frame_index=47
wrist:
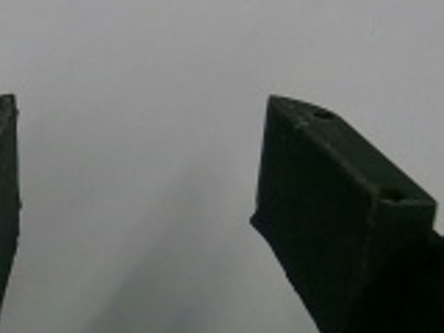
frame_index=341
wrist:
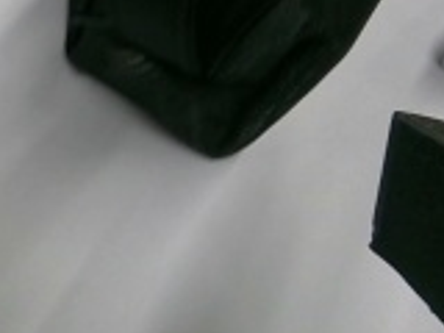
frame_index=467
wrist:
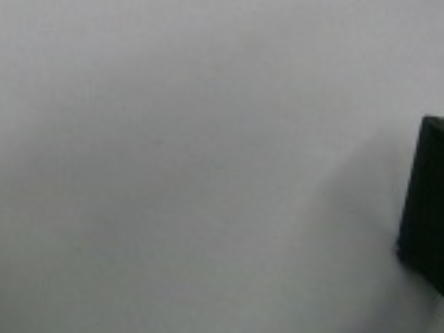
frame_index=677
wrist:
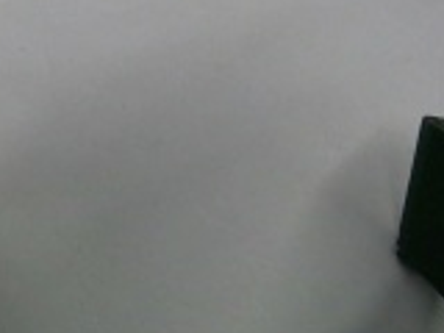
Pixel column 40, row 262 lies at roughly 3.8 inches from the camera.
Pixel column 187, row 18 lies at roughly 4.7 inches from the camera.
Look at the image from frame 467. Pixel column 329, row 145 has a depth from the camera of 4.5 inches.
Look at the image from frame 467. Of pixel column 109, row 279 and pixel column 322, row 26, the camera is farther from pixel column 322, row 26.
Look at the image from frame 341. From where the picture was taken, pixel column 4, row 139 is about 6.0 inches away.
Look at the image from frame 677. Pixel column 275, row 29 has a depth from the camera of 4.8 inches.
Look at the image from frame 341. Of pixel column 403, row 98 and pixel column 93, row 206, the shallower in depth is pixel column 93, row 206.
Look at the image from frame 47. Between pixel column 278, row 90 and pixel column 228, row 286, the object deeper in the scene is pixel column 278, row 90.
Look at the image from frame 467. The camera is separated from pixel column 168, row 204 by 4.1 inches.
